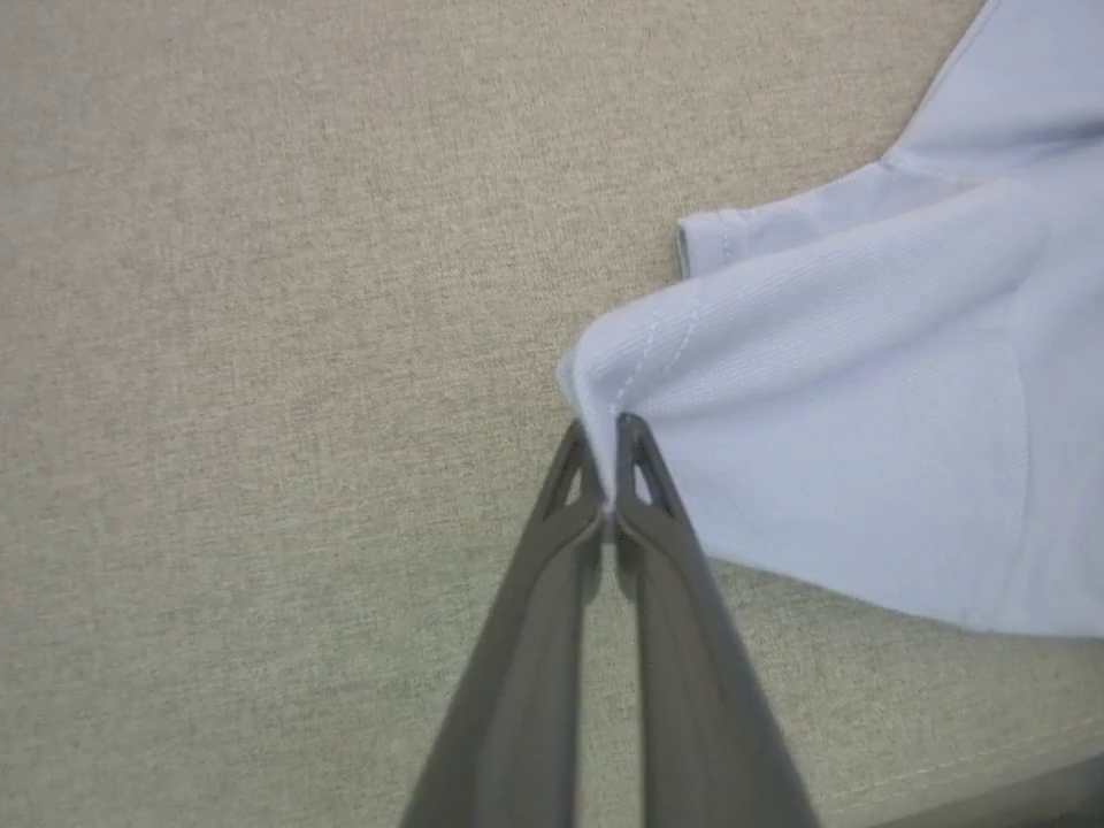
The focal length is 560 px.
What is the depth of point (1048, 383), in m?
0.156
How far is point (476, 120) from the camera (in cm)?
17.6
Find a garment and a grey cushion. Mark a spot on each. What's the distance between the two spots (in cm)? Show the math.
Garment: pixel (897, 363), depth ≈ 15.3 cm
Grey cushion: pixel (253, 228), depth ≈ 16.9 cm
Offset in the image plane ≈ 19.2 cm
Depth offset = 16.9 - 15.3 = 1.6 cm
Straight-line distance = √(offset in the image plane² + depth offset²) = √(19.2² + 1.6²) = 19.3 cm
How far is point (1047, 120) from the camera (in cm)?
17.0
